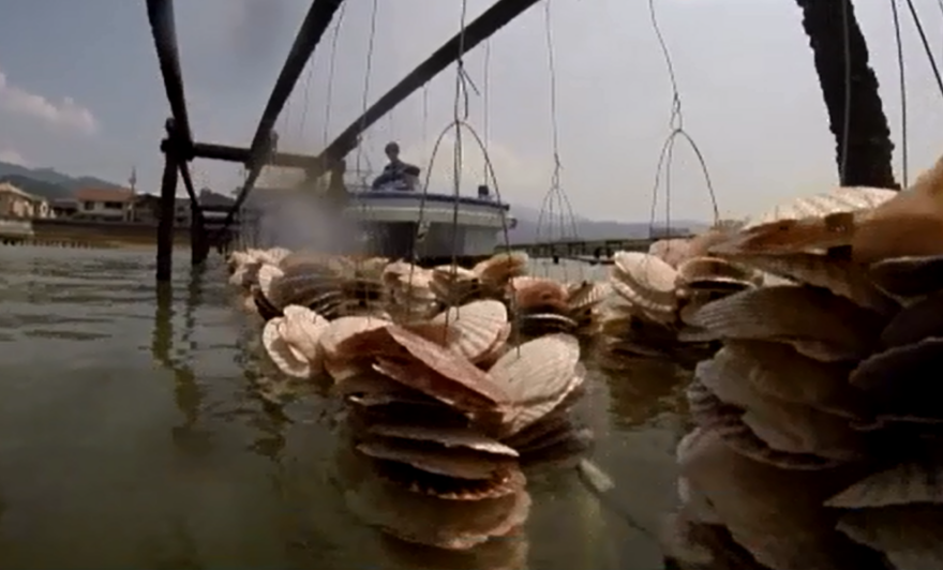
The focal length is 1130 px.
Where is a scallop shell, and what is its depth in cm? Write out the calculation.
Position in the image: (791, 319)
Opposite edges: (688, 317), (879, 328)
Apparent span = √((879 - 688)² + (328 - 317)²) = 191 px
True span ≈ 10.5 cm
Distance = focal length × true span / apparent span = 1130 × 10.5 / 191 = 62.1 cm
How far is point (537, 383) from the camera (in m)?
0.706
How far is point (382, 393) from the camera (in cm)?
67.4
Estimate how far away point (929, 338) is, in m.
0.594
